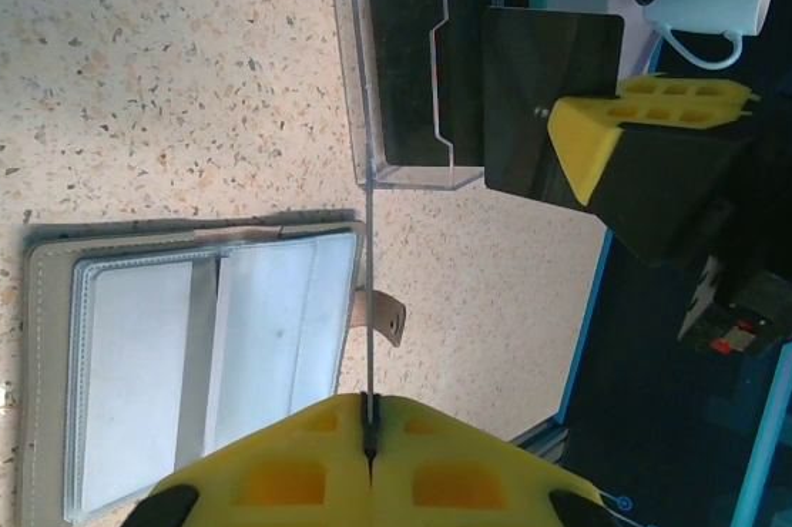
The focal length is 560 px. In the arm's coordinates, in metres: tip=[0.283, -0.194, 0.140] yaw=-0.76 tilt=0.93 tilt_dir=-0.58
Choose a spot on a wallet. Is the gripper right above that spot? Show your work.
Wallet: at (173, 343)
Where the gripper would land: (43, 253)
Error right in the image ≈ 0.034 m
Error up in the image ≈ -0.044 m
Image right, in the arm's axes = (cos(yaw), sin(yaw)) = (cos(-0.76), sin(-0.76)) = (0.725, -0.689)
Image up, in the arm's axes = (-sin(yaw), cos(yaw)) = (0.689, 0.725)
Move = error right × image right + error up × image up = 0.034 × (0.725, -0.689) + (-0.044) × (0.689, 0.725) = (-0.006, -0.055) m
Goal = tip + move = (0.283, -0.194) + (-0.006, -0.055) = (0.277, -0.249) m
Distance to move = √((-0.006)² + (-0.055)²) = 0.055 m
Lined up (within 0.02 m)? 0.055 ≥ 0.02, so no
